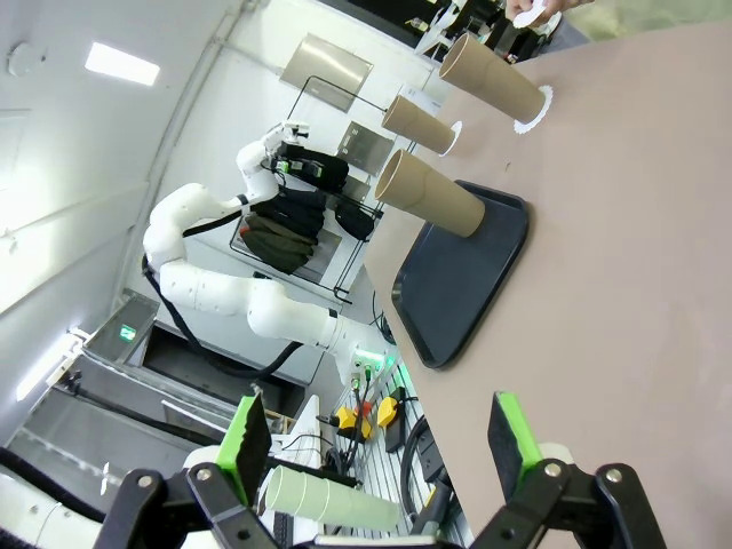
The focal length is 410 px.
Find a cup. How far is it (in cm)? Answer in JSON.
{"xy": [413, 188], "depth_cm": 57.1}
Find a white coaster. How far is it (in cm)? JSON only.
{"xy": [522, 128], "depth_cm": 60.6}
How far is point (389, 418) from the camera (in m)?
0.90
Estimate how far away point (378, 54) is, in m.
3.85
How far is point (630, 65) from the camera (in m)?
0.39
